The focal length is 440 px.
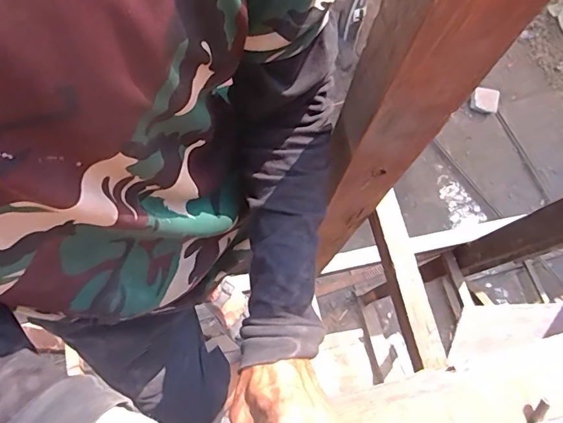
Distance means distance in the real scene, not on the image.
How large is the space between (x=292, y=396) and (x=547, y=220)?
953mm

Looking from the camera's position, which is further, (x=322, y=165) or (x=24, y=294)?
(x=322, y=165)

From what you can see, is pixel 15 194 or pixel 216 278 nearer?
pixel 15 194

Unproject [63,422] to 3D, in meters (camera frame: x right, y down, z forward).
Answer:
(-0.133, 0.128, 0.269)

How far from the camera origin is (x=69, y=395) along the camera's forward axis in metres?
0.281

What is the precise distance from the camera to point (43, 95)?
0.582ft

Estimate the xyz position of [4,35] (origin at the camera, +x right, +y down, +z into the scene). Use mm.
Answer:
(-94, -60, 151)

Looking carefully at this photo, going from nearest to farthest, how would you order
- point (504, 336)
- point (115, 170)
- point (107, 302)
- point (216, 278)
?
point (115, 170) → point (107, 302) → point (216, 278) → point (504, 336)

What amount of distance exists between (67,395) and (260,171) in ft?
0.718

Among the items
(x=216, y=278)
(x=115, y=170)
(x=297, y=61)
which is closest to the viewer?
(x=115, y=170)

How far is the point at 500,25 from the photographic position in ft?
0.801

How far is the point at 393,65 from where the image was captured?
0.275 metres

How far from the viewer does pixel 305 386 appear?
325mm

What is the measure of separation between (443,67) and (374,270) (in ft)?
4.932

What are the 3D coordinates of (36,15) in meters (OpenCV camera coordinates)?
(-0.086, -0.068, 0.155)

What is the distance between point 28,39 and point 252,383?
0.263 metres

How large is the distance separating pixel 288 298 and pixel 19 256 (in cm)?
19.4

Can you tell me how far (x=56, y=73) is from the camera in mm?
175

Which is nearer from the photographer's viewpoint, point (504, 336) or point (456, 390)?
point (456, 390)

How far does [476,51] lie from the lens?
0.265 metres

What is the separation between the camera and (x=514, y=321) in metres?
1.389

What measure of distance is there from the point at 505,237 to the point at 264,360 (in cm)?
103.7

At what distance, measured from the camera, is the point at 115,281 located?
0.369 meters
